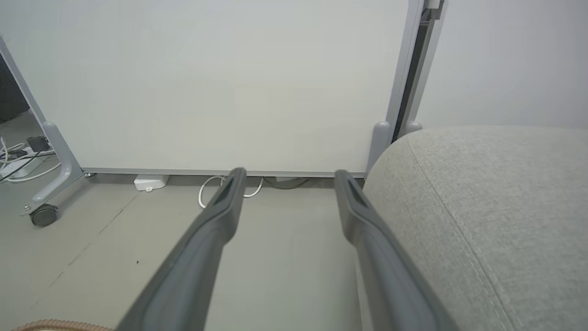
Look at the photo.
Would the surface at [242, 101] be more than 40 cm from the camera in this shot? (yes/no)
yes
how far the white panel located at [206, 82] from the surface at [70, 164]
56.8 cm
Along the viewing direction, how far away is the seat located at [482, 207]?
17.7 cm
